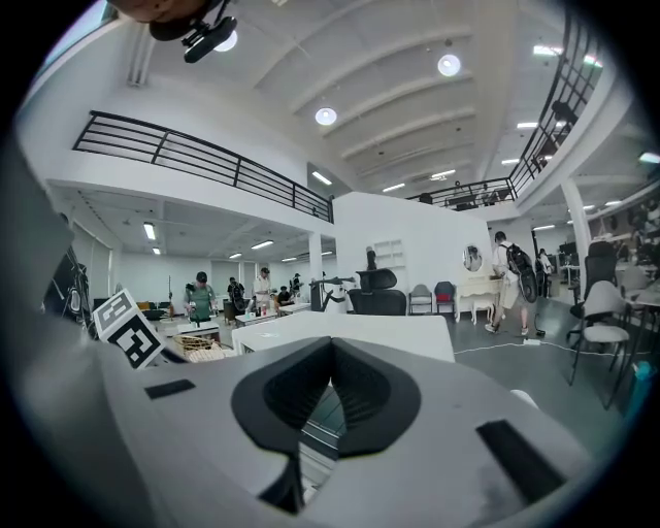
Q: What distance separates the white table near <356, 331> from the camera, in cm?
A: 29.4 cm or so.
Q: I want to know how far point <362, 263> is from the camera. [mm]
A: The depth is 4222 mm.
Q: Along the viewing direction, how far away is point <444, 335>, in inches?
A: 8.1 in from the camera.
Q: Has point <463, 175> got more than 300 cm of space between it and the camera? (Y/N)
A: Y
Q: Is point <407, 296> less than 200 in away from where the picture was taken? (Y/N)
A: Y
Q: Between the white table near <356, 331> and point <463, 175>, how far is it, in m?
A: approx 10.007 m
